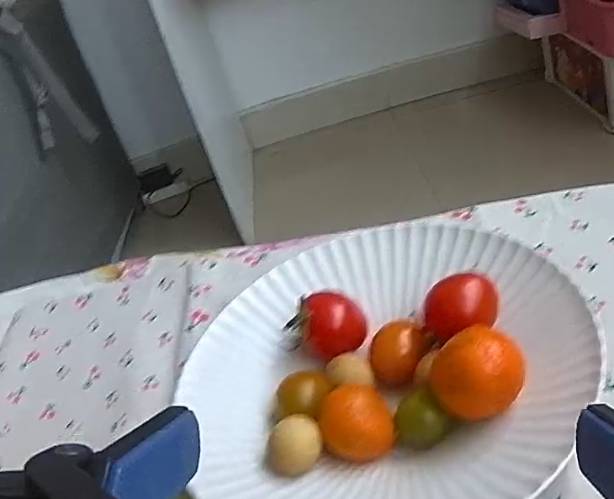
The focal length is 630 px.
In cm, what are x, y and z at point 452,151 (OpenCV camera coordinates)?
(27.8, -19.1, 117.3)

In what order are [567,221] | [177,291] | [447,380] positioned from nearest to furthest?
1. [447,380]
2. [567,221]
3. [177,291]

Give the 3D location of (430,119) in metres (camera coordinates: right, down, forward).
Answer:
(0.258, -0.277, 1.297)

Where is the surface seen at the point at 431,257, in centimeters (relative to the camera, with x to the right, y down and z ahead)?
(7.1, 0.5, 35.4)

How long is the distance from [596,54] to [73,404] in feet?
3.361

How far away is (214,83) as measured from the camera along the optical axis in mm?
1166

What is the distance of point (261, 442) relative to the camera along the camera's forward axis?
30.0cm

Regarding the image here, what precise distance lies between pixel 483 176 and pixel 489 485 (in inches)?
35.48

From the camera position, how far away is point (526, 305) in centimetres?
30.4

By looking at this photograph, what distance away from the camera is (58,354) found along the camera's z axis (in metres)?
0.443

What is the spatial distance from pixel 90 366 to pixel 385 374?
0.734ft

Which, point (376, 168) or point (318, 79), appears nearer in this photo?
point (376, 168)

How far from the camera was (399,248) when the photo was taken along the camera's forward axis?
36.5cm

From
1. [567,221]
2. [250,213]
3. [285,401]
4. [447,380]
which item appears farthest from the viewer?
[250,213]

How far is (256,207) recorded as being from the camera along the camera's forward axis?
4.015 feet

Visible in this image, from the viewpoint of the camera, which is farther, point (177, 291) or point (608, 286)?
point (177, 291)

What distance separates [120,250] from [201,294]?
2.515 feet

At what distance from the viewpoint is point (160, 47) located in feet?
4.077

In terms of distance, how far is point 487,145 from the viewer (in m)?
1.150

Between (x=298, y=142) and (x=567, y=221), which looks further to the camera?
(x=298, y=142)

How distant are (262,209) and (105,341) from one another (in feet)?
2.581

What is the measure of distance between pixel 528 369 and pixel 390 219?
0.782 metres

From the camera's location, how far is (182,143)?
4.449 feet
